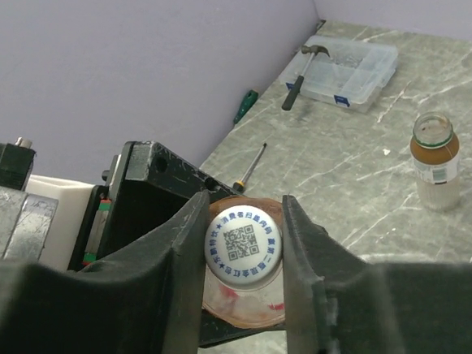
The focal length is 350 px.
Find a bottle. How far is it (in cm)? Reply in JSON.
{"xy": [434, 144], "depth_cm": 38.5}
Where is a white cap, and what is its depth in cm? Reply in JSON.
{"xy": [242, 235], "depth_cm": 12.7}
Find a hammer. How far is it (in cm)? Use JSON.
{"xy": [312, 49], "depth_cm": 71.7}
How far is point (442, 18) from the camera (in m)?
0.643
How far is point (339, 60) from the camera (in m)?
0.688
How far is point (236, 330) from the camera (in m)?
0.183
